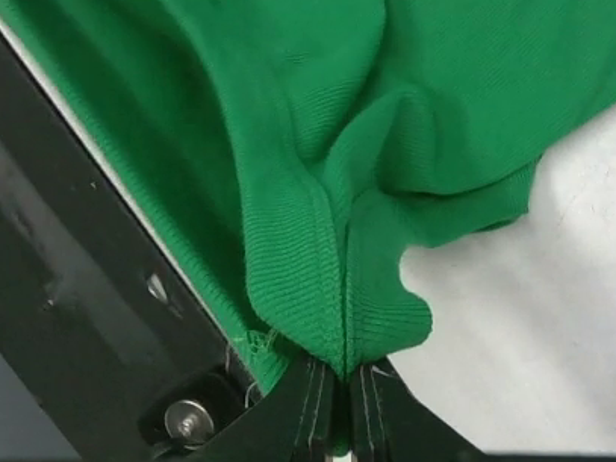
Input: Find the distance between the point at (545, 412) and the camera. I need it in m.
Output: 0.27 m
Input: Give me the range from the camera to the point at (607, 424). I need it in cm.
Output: 27 cm
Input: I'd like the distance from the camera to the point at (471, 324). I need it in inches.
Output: 11 in
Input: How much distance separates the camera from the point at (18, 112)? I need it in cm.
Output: 33 cm
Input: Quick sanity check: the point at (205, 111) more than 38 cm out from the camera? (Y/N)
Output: N
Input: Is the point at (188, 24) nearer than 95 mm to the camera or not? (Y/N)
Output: N
